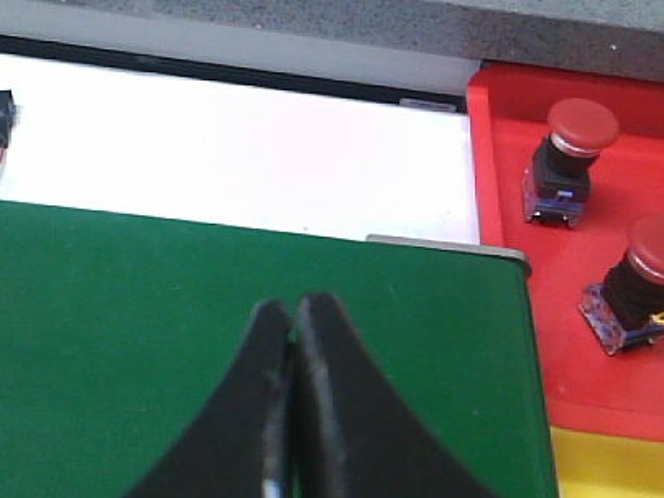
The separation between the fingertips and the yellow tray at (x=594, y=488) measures 12.7in.
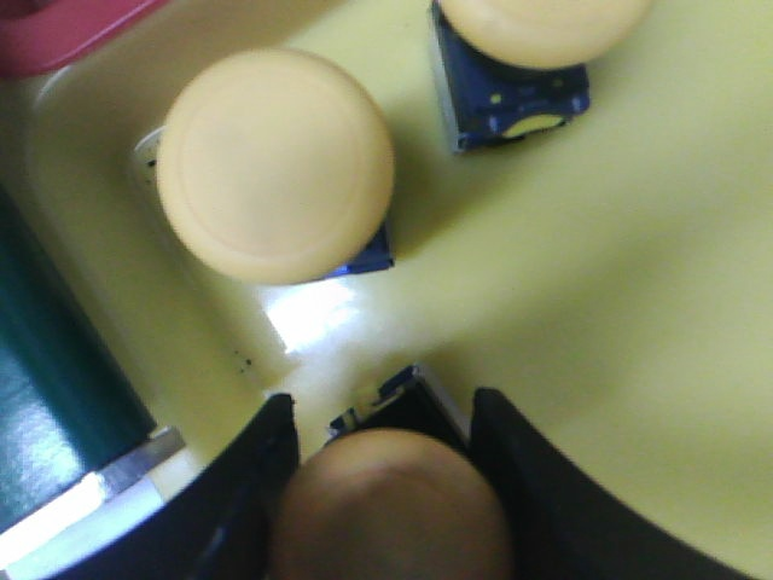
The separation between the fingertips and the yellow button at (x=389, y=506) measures 1.3in.
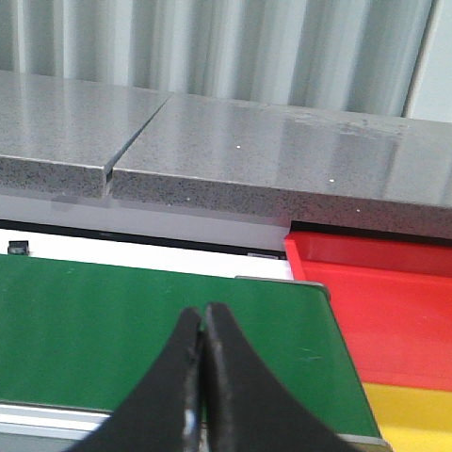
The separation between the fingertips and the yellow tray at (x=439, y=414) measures 12.0in.
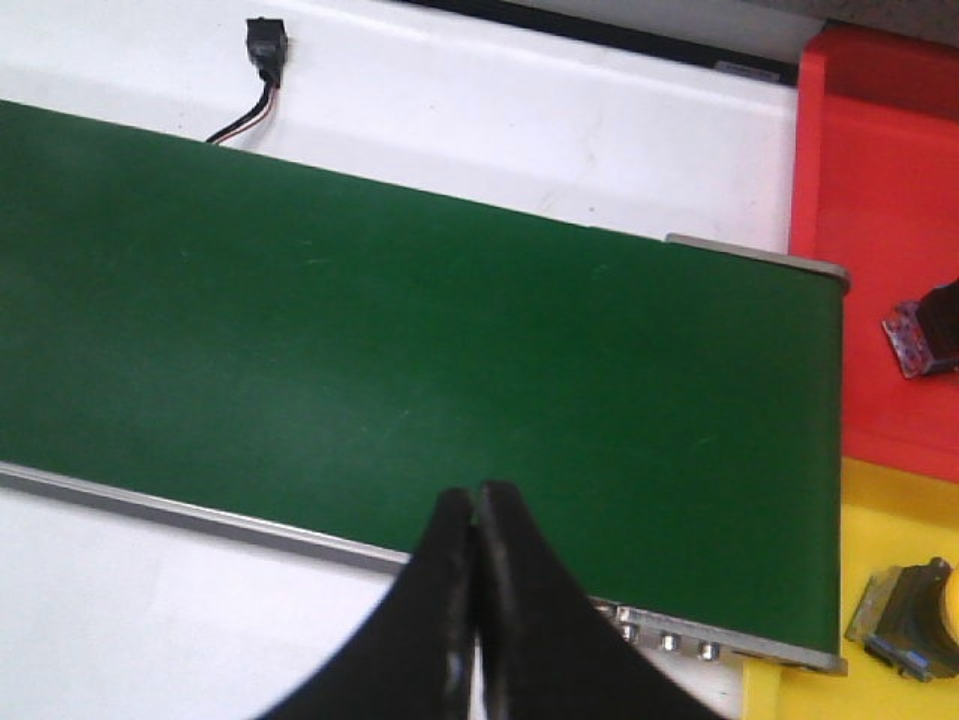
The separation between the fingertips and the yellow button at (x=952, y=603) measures 8.6in.
